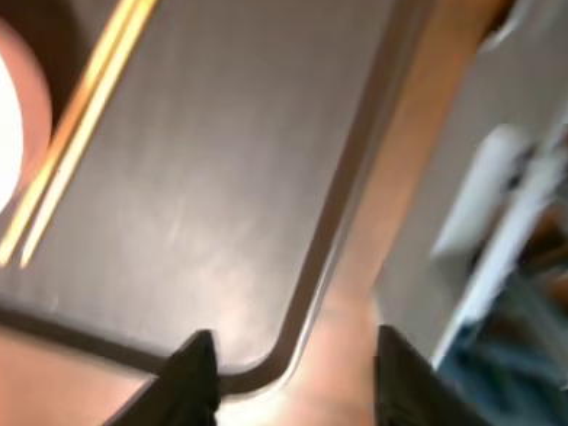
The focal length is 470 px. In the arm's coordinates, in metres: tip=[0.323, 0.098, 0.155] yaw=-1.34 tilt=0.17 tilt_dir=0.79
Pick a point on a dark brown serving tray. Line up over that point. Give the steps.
Dark brown serving tray: at (195, 233)
Spot straight below the gripper: (316, 178)
Error right in the image ≈ -0.068 m
Error up in the image ≈ -0.035 m
Image right, in the arm's axes = (cos(yaw), sin(yaw)) = (cos(-1.34), sin(-1.34)) = (0.229, -0.973)
Image up, in the arm's axes = (-sin(yaw), cos(yaw)) = (0.973, 0.229)
Move = error right × image right + error up × image up = -0.068 × (0.229, -0.973) + (-0.035) × (0.973, 0.229) = (-0.050, 0.058) m
Goal = tip + move = (0.323, 0.098) + (-0.050, 0.058) = (0.273, 0.156) m
Length of the move = √((-0.050)² + 0.058²) = 0.077 m
Lined up to begin with (within 0.02 m)? 0.077 ≥ 0.02, so no
